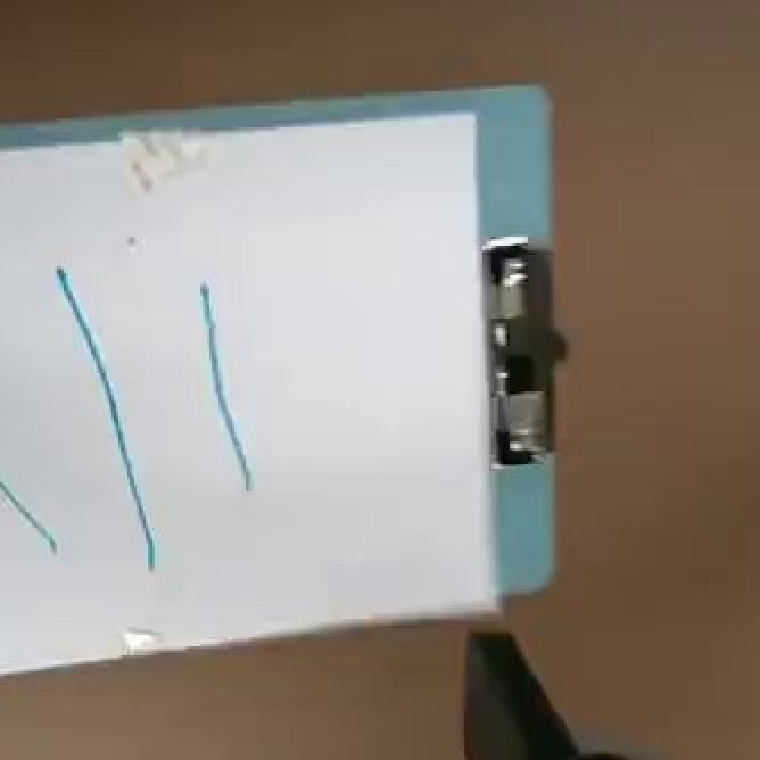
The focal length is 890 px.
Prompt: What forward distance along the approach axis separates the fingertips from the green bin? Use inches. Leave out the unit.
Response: no green bin in this image

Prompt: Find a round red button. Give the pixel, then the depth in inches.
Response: no round red button in this image

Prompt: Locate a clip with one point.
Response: (517, 353)

